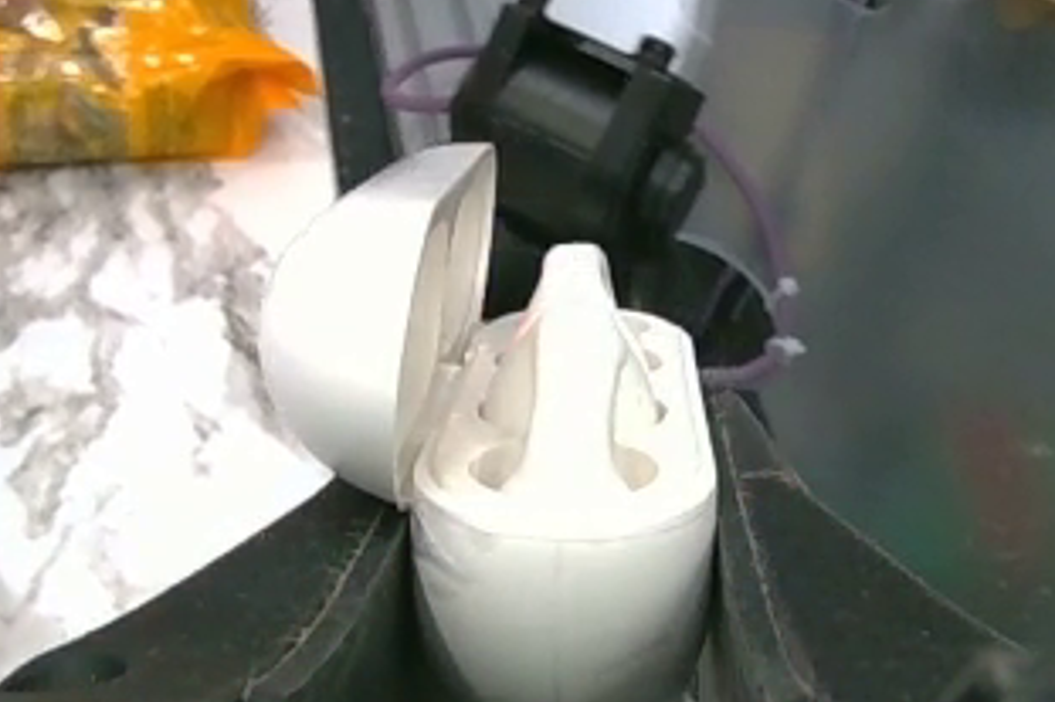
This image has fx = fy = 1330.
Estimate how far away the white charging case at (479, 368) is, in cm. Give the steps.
Physical span ~ 4.8 cm
Endpoints: (365, 183), (679, 691)
Apparent span = sqrt((679 - 365)**2 + (691 - 183)**2) = 597 px
Distance from the camera = focal length * physical span / apparent span = 1330 * 4.8 / 597 = 10.7 cm
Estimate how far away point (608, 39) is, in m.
0.447
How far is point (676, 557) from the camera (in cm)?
9.8
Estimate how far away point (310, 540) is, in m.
0.100
